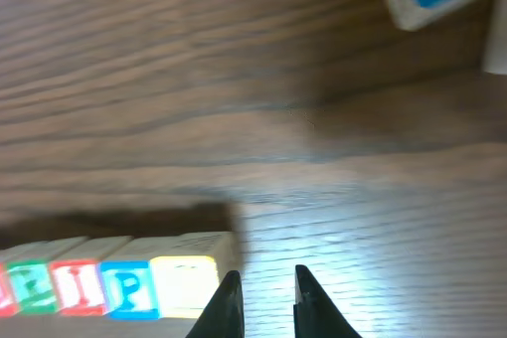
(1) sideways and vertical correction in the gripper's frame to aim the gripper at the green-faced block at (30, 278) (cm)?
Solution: left by 12.0cm, down by 4.7cm
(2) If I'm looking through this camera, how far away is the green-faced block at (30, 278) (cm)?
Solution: 16.8cm
